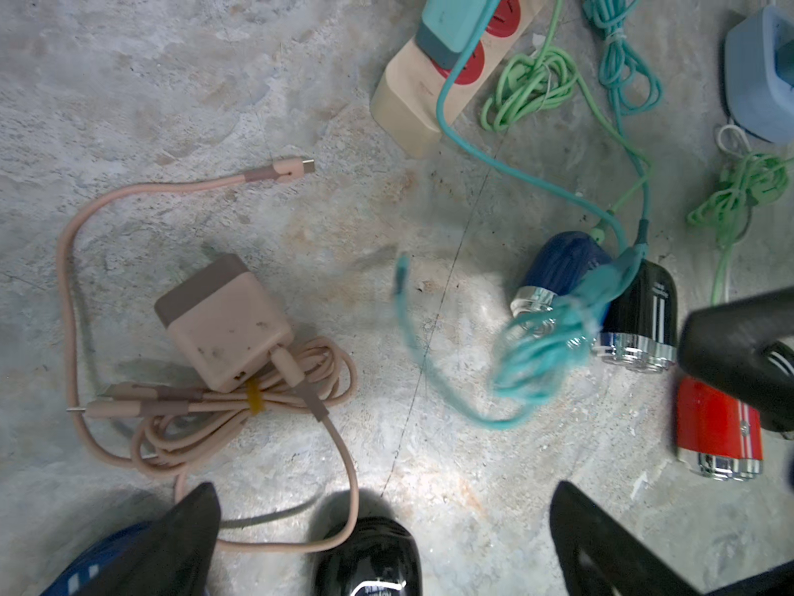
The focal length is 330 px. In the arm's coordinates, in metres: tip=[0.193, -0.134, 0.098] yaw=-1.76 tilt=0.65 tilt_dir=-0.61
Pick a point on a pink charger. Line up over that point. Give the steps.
Pink charger: pixel (224, 320)
Spot straight below the gripper: (339, 430)
Error right in the image ≈ -0.052 m
Error up in the image ≈ 0.049 m
Image right, in the arm's axes = (cos(yaw), sin(yaw)) = (cos(-1.76), sin(-1.76)) = (-0.188, -0.982)
Image up, in the arm's axes = (-sin(yaw), cos(yaw)) = (0.982, -0.188)
Move = error right × image right + error up × image up = -0.052 × (-0.188, -0.982) + 0.049 × (0.982, -0.188) = (0.058, 0.042) m
Goal = tip + move = (0.193, -0.134) + (0.058, 0.042) = (0.251, -0.092) m
Distance to move = √(0.058² + 0.042²) = 0.072 m
Lined up to begin with (within 0.02 m)? 0.072 ≥ 0.02, so no
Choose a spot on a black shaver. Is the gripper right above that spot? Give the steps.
Black shaver: pixel (641, 310)
Spot straight below the gripper: (339, 430)
Error right in the image ≈ 0.195 m
Error up in the image ≈ 0.060 m
Image right, in the arm's axes = (cos(yaw), sin(yaw)) = (cos(-1.76), sin(-1.76)) = (-0.188, -0.982)
Image up, in the arm's axes = (-sin(yaw), cos(yaw)) = (0.982, -0.188)
Move = error right × image right + error up × image up = 0.195 × (-0.188, -0.982) + 0.060 × (0.982, -0.188) = (0.022, -0.203) m
Goal = tip + move = (0.193, -0.134) + (0.022, -0.203) = (0.215, -0.337) m
Distance to move = √(0.022² + (-0.203)²) = 0.204 m
Lined up (within 0.02 m)? 0.204 ≥ 0.02, so no
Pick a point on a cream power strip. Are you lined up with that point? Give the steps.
Cream power strip: pixel (409, 102)
Spot straight below the gripper: (339, 430)
Error right in the image ≈ 0.036 m
Error up in the image ≈ 0.165 m
Image right, in the arm's axes = (cos(yaw), sin(yaw)) = (cos(-1.76), sin(-1.76)) = (-0.188, -0.982)
Image up, in the arm's axes = (-sin(yaw), cos(yaw)) = (0.982, -0.188)
Move = error right × image right + error up × image up = 0.036 × (-0.188, -0.982) + 0.165 × (0.982, -0.188) = (0.155, -0.066) m
Goal = tip + move = (0.193, -0.134) + (0.155, -0.066) = (0.348, -0.200) m
Distance to move = √(0.155² + (-0.066)²) = 0.168 m
Lined up (within 0.02 m)? 0.168 ≥ 0.02, so no
